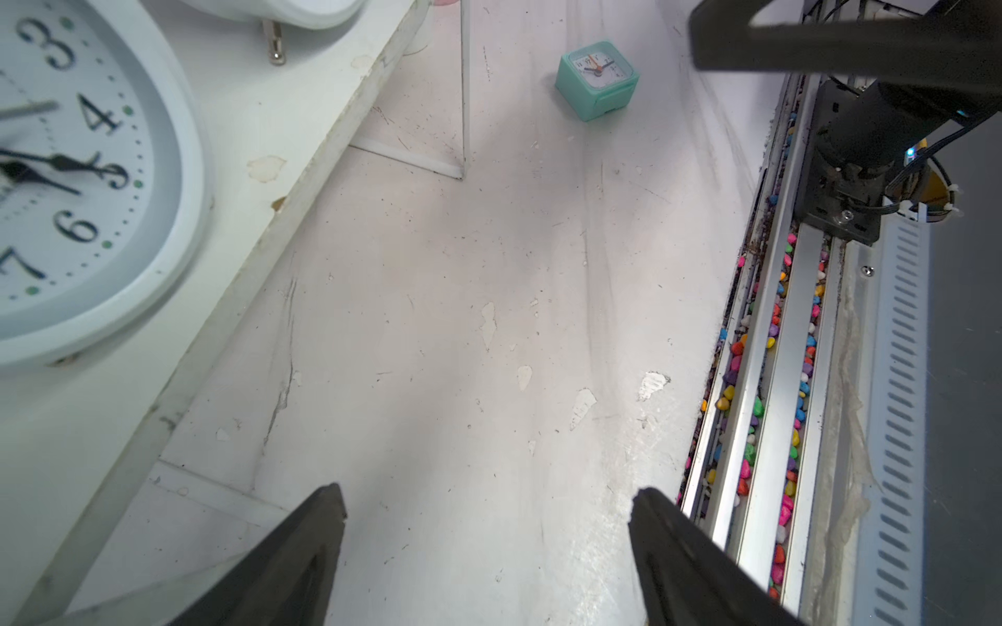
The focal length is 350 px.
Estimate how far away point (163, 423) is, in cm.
9.3
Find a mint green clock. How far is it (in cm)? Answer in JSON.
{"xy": [596, 76], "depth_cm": 35.1}
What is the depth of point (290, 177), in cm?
11.7
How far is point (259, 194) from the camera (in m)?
0.114
